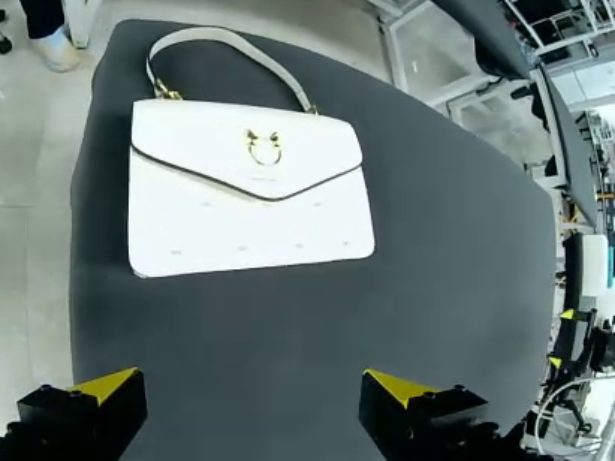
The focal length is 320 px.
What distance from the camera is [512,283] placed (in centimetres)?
57.8

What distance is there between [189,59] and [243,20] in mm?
1238

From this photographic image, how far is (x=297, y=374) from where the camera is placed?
0.303 metres

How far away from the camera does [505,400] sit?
577 millimetres

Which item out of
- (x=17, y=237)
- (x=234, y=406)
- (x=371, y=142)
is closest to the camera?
(x=234, y=406)

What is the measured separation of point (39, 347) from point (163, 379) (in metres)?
0.857

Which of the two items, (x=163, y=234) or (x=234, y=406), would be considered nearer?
(x=163, y=234)

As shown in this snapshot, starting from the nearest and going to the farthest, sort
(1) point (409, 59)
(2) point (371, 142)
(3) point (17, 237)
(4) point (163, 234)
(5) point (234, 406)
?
(4) point (163, 234) < (5) point (234, 406) < (2) point (371, 142) < (3) point (17, 237) < (1) point (409, 59)

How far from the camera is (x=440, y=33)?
1921mm

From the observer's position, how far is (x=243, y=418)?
0.269 m

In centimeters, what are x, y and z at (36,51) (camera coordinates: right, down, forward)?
(-98.8, -76.3, 74.5)

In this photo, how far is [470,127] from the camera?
214.5cm

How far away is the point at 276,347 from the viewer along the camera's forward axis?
0.294m

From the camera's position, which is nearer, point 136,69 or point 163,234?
point 163,234

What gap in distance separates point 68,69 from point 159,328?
3.799 feet

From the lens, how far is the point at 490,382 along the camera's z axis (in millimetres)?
523

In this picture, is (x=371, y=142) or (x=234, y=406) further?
(x=371, y=142)

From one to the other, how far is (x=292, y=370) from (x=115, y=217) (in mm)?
225

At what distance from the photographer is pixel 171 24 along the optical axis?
27.1cm

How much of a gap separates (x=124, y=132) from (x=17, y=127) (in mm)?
989

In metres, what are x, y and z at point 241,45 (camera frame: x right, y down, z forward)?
(-0.061, -0.201, 0.295)

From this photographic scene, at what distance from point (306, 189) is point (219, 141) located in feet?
0.246

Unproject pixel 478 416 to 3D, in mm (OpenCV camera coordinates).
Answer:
(54, 52, 73)
